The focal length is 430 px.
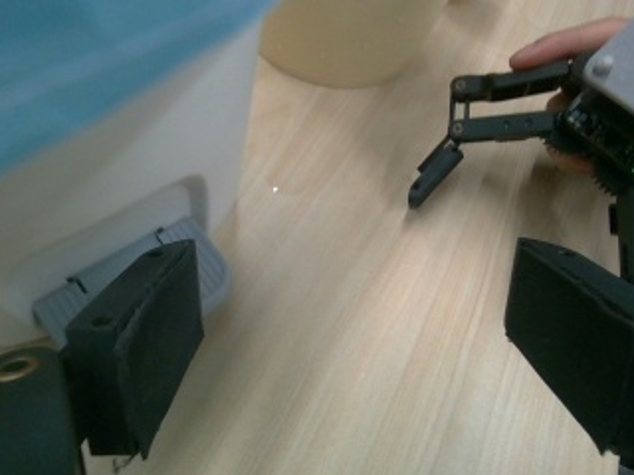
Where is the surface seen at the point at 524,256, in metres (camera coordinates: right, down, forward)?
(0.045, 0.004, 0.093)

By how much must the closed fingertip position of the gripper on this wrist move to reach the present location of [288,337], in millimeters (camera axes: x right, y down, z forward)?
(-21, 39, 86)

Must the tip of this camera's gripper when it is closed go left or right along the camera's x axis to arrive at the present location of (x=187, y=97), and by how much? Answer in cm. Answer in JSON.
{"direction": "left", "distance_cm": 4.5}

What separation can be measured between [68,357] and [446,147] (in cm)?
20.6

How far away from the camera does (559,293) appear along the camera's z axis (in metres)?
0.082

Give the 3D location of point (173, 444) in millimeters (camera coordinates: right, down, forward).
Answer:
(-57, 83, 170)

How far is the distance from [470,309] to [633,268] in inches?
2.92

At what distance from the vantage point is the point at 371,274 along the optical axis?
8.83 inches

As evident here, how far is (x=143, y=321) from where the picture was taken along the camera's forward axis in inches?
2.80

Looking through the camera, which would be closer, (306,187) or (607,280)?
(607,280)

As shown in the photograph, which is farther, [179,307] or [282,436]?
[282,436]

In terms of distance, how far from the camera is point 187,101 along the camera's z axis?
0.124 m

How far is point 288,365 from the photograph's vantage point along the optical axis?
19.4 cm

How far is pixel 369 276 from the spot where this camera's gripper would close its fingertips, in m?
0.112

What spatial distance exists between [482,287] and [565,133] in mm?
87

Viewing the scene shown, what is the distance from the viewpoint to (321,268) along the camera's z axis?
220 mm

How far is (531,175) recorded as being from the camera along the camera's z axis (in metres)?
0.283

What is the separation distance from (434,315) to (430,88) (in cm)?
17.2

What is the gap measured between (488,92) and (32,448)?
0.752 feet

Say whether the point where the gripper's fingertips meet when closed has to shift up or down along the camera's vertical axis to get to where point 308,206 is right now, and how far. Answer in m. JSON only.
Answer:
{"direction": "up", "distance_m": 0.024}

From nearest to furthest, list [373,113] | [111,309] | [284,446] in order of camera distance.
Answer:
1. [111,309]
2. [284,446]
3. [373,113]

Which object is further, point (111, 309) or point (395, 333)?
point (395, 333)

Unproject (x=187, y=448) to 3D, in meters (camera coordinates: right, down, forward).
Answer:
(-0.052, 0.084, 0.170)

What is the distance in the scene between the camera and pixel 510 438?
0.197 m

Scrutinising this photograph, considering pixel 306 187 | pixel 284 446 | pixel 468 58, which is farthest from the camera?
pixel 468 58

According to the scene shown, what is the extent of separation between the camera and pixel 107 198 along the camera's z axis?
13.2cm

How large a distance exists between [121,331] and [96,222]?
8.8 centimetres
